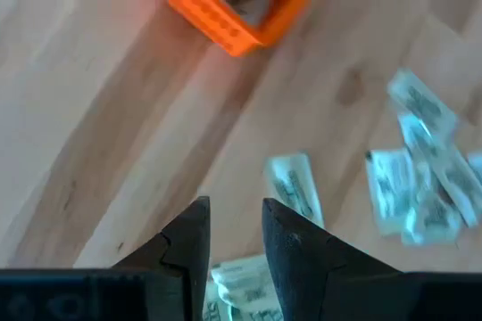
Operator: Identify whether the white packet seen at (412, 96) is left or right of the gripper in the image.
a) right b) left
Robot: a)
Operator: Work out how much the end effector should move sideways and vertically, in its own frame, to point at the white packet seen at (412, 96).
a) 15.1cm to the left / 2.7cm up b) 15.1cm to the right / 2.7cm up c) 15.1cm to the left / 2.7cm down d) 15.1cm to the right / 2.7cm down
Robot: b)
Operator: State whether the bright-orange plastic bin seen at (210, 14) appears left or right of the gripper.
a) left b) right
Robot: a)
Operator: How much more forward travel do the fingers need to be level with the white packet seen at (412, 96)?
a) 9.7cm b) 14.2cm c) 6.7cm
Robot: b)
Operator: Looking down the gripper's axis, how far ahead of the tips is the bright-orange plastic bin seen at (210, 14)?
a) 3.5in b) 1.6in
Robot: a)
